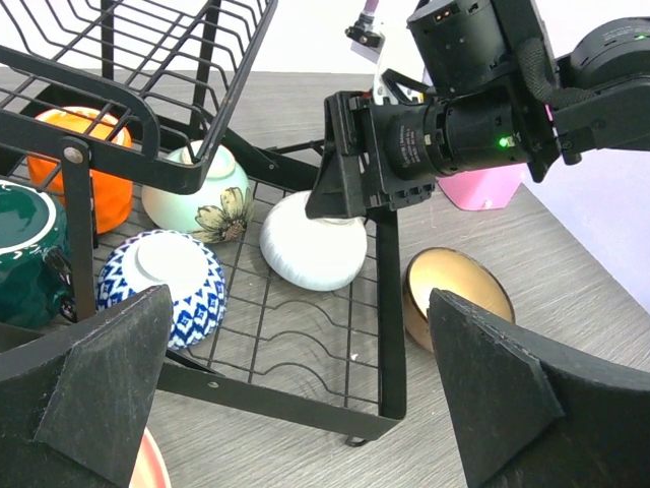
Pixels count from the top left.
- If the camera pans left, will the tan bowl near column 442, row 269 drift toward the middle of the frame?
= no
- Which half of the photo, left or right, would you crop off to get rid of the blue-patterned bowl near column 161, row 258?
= left
